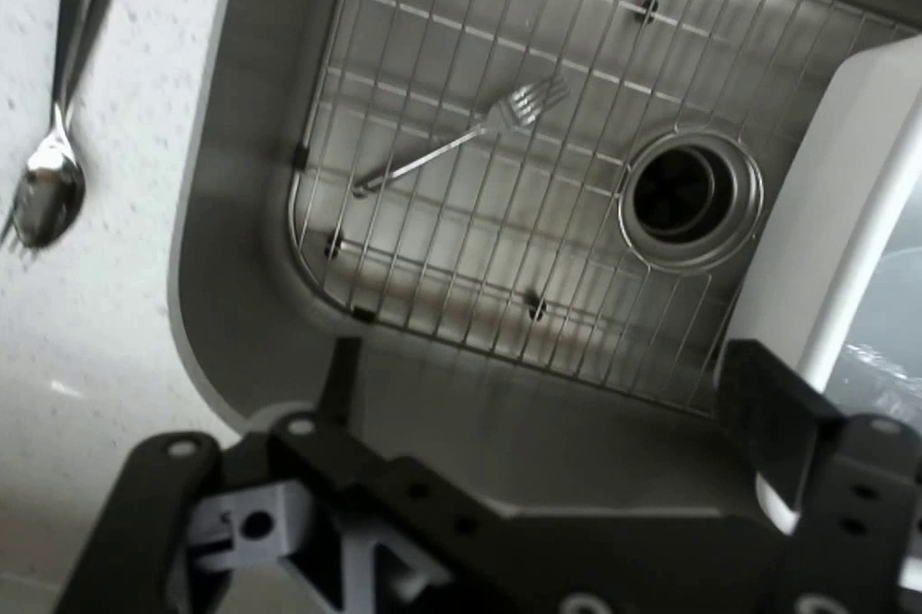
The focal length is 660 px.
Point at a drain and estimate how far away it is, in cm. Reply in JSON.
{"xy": [693, 185], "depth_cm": 58.1}
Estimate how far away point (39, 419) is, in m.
0.374
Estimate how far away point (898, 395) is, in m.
0.547
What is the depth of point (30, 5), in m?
0.314
